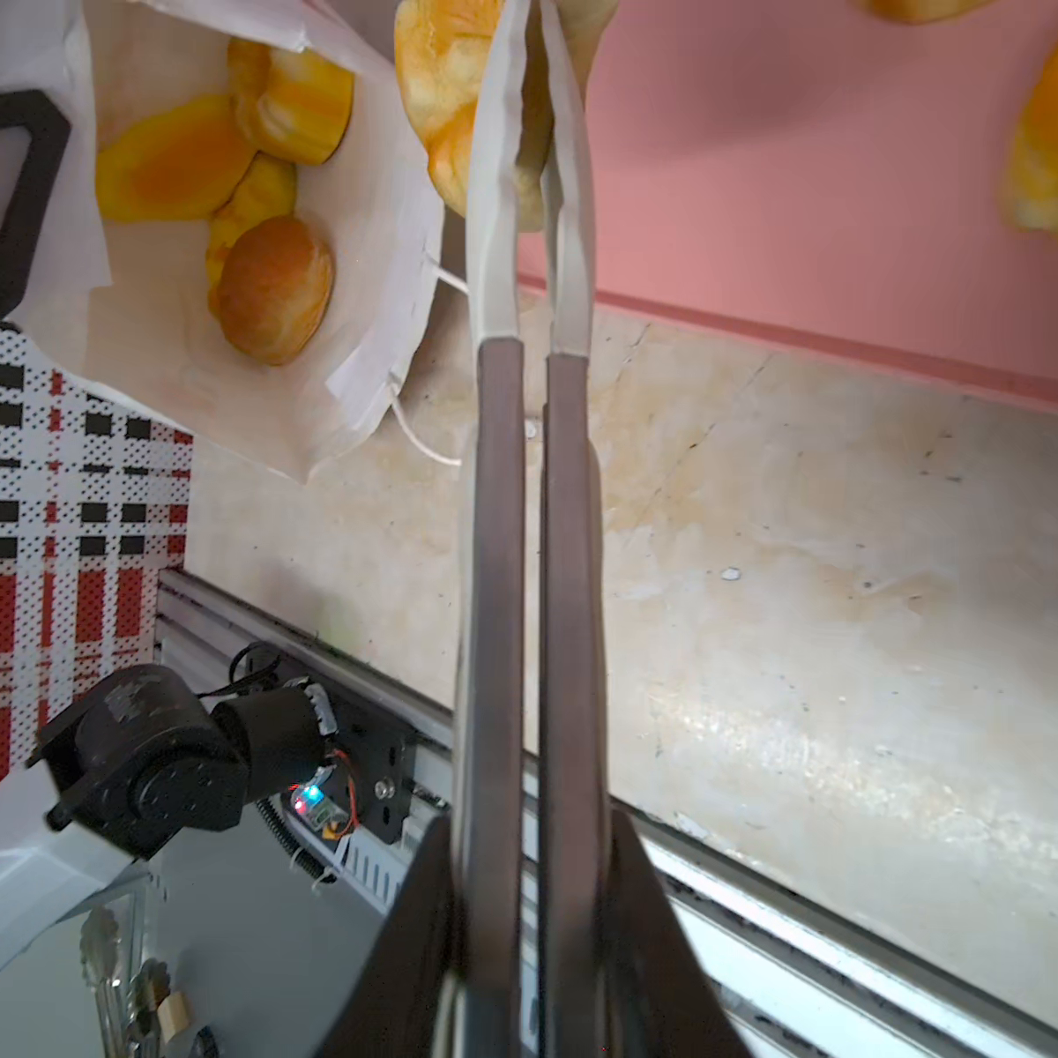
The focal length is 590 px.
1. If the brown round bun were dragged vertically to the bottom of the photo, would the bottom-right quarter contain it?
no
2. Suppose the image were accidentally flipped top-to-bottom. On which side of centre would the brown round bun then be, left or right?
left
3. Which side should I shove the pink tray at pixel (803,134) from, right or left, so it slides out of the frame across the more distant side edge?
right
